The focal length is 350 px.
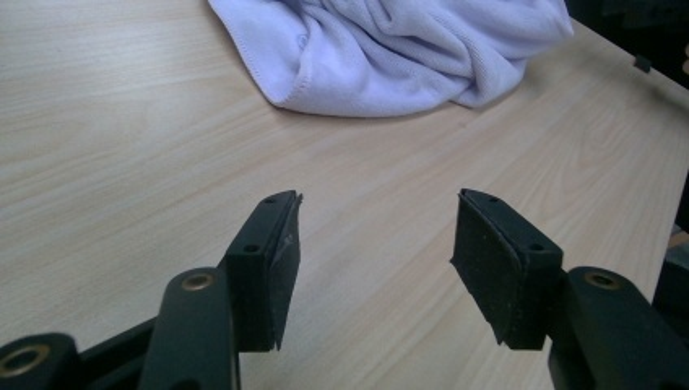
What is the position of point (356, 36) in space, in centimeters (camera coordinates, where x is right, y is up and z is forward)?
(1.0, 11.6, 25.8)

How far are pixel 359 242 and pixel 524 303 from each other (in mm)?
102

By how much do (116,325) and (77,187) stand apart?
6.2 cm

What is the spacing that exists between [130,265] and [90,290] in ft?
0.047

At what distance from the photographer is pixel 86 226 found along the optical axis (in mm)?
135

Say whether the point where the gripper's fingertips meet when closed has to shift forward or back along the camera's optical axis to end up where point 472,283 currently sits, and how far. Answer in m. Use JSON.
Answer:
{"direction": "back", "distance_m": 0.023}

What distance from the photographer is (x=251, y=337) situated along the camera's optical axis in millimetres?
73

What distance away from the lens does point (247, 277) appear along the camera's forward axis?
0.070 meters

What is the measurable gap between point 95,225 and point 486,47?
0.277 metres

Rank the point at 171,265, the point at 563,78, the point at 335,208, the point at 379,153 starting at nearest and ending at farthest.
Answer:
the point at 171,265 → the point at 335,208 → the point at 379,153 → the point at 563,78

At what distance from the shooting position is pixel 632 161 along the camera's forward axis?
0.306 metres

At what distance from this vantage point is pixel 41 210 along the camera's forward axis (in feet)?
0.435

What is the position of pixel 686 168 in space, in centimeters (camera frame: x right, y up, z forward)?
(32.0, 2.4, 32.6)

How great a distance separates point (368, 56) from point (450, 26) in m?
0.067

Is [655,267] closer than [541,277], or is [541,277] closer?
[541,277]

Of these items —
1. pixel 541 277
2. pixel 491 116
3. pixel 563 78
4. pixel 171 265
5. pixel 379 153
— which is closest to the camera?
pixel 541 277

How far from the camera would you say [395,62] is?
25.8 centimetres

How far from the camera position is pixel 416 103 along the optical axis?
0.805ft

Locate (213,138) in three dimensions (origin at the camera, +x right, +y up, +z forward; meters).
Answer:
(-0.066, 0.028, 0.179)

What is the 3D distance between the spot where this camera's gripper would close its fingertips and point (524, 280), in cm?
5.1

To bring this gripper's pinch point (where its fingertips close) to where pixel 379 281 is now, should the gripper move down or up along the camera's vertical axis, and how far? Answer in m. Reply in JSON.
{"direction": "down", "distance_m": 0.033}

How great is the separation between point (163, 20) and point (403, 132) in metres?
0.170

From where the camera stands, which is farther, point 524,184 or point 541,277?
point 524,184

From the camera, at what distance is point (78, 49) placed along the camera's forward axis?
18.7cm

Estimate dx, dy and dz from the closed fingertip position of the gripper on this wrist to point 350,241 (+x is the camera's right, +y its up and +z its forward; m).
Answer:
(-0.007, -0.016, 0.055)

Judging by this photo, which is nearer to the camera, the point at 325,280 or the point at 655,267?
the point at 325,280

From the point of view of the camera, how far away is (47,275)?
121 mm
